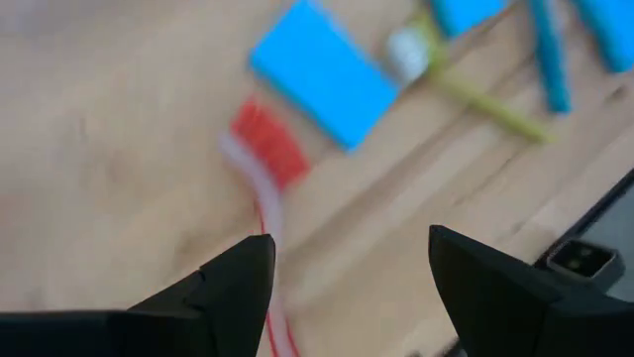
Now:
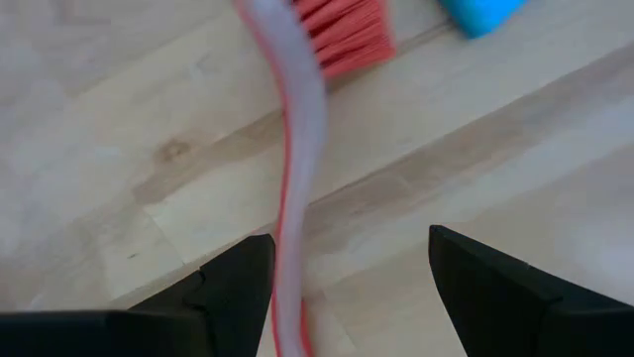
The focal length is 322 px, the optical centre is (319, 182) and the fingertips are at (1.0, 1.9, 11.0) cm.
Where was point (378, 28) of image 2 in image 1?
[295, 157]
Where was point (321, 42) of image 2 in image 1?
[267, 162]
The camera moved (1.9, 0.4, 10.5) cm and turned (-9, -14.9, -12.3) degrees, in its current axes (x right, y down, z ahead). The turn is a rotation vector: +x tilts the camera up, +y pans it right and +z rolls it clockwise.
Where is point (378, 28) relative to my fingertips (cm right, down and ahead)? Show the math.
Same point in image 1: (295, 157)
Lens distortion: small
With the camera's turn undone = (295, 157) rotated by (9, 14.9, 12.3) degrees = (391, 109)
Disparity in y = 109 - 28 = 81 px
Pixels from centre = 109 - 182 = -73 px
Depth = (focal length × move down - pixels from centre × move ahead) / disparity = (322 × 0.4 - (-73) × 10.5) / 81 = (128.8 - (-766.5)) / 81 = 895.3 / 81 = 11.1 cm
Right of the camera = (x - centre x) × depth / focal length = (378 - 319) × 11.1 / 322 = 2.0 cm
Down from the camera = (y - centre y) × depth / focal length = (28 - 182) × 11.1 / 322 = -5.3 cm
Offset = (right, down, depth) - fingertips = (2.0, -5.3, 11.1) - (1.0, 1.9, 11.0) = (1.0, -7.2, 0.1) cm
If I closed now, would that point be between the fingertips? no
